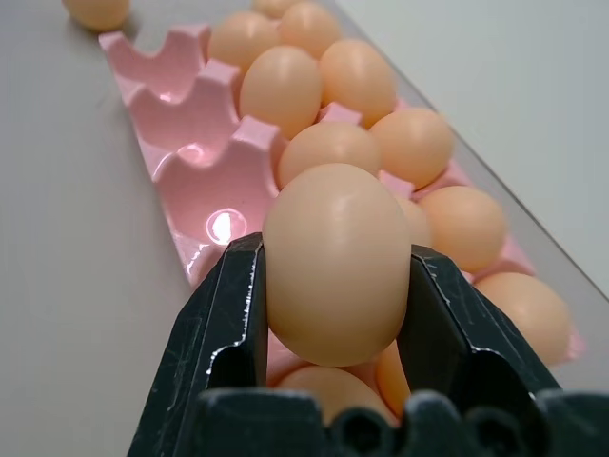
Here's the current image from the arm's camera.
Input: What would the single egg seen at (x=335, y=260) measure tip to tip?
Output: 4.7 centimeters
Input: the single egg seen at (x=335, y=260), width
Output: 3.1 centimeters
